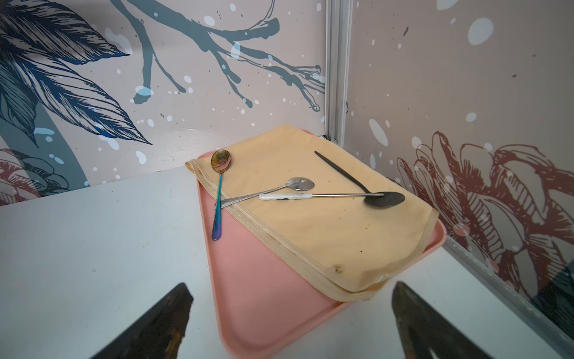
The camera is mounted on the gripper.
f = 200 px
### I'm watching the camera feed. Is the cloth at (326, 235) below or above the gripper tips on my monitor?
Above.

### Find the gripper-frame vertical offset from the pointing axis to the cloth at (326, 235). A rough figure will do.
Down 89 mm.

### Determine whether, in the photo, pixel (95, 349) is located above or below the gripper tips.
Below.

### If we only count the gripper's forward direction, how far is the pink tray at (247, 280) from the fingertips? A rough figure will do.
86 mm.

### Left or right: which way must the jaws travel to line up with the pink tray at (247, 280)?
Left.

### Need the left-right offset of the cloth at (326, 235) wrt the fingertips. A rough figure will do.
Right 47 mm.

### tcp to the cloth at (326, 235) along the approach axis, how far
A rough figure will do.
136 mm.

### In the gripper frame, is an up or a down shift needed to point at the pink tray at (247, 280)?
Down.

